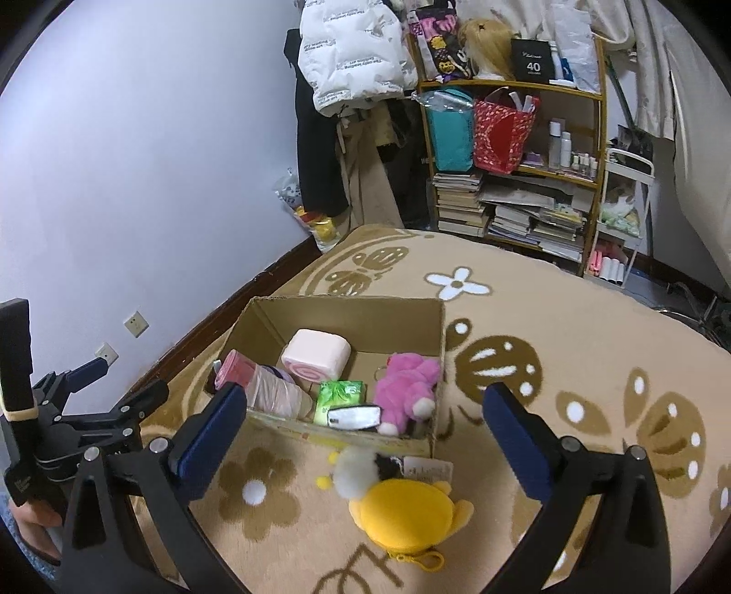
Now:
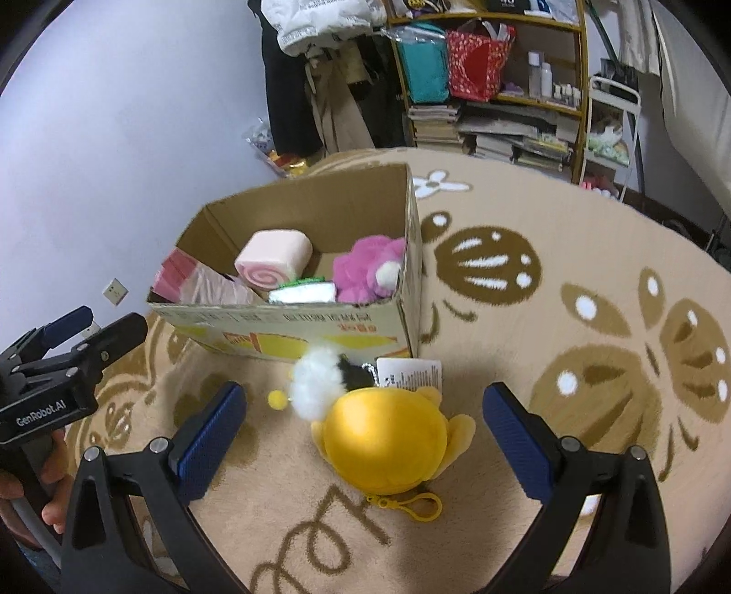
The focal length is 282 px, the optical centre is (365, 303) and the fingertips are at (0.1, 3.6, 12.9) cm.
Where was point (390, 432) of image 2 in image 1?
[410, 512]
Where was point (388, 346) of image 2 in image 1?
[415, 452]
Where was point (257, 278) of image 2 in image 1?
[302, 373]
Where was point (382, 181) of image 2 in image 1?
[419, 311]
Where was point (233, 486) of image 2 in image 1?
[275, 540]
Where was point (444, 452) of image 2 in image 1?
[449, 526]
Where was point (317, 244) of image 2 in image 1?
[354, 345]
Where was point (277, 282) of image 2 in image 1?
[319, 379]
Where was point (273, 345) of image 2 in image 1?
[319, 439]
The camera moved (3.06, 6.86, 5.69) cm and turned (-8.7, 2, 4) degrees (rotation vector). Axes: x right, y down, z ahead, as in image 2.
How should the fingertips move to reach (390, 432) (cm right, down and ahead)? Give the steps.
In image 1: (410, 512)
Lens distortion: too large to triangulate
Depth ≈ 16.5 cm
Right of the camera ≈ 1.6 cm
Down from the camera ≈ 8.2 cm
Offset = (right, down, depth) - fingertips = (1.6, 8.2, 16.5) - (0.1, 3.6, 12.9) = (1.5, 4.6, 3.6) cm
Between the fingers? no
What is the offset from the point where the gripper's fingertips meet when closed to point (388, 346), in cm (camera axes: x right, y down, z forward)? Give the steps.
In image 1: (415, 452)
Lens distortion: too large to triangulate
Depth ≈ 19.5 cm
Right of the camera = (x - centre x) × depth / focal length = (388 - 365) × 19.5 / 282 = 1.6 cm
Down from the camera = (y - centre y) × depth / focal length = (346 - 303) × 19.5 / 282 = 3.0 cm
Offset = (right, down, depth) - fingertips = (1.6, 3.0, 19.5) - (0.1, 3.6, 12.9) = (1.5, -0.6, 6.6) cm
Between the fingers? no
